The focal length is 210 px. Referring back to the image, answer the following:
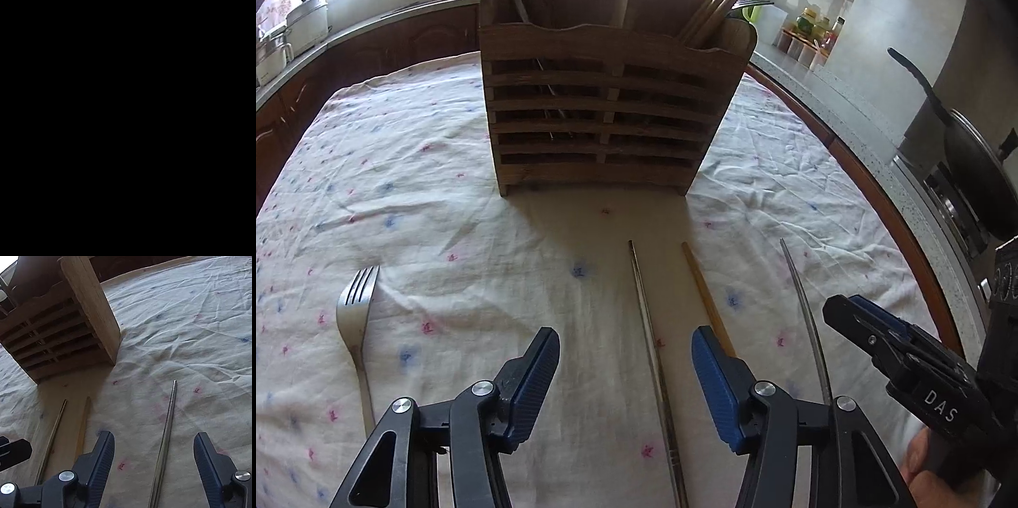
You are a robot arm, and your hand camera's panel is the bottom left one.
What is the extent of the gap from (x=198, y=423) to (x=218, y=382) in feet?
0.14

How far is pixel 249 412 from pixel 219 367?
56 millimetres

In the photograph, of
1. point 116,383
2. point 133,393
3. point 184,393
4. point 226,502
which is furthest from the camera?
point 116,383

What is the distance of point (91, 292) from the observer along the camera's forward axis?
0.719 ft

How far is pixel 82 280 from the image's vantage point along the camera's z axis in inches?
7.93

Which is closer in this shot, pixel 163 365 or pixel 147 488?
pixel 147 488

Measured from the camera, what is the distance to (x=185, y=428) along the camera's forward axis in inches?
6.04

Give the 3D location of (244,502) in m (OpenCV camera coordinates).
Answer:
(0.042, 0.044, 0.057)

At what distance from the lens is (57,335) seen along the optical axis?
9.06 inches

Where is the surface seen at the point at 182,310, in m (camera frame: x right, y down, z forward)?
(0.078, -0.101, 0.271)

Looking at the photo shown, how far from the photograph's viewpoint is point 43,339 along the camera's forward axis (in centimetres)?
23.6

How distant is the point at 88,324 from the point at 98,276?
112.4 centimetres

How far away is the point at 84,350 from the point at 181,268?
31.2 cm

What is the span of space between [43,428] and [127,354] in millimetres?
133

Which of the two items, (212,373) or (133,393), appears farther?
(133,393)

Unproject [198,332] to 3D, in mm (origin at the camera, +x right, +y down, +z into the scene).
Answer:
(83, -58, 225)

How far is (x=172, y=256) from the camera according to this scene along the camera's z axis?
1.02 m

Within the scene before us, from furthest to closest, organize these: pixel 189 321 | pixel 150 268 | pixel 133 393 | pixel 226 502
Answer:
pixel 150 268, pixel 189 321, pixel 133 393, pixel 226 502

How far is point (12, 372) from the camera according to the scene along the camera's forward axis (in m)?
0.38

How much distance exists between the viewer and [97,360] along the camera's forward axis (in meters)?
0.25

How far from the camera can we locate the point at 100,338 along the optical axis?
0.23m

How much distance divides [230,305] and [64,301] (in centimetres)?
20.5

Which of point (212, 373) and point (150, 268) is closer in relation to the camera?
point (212, 373)
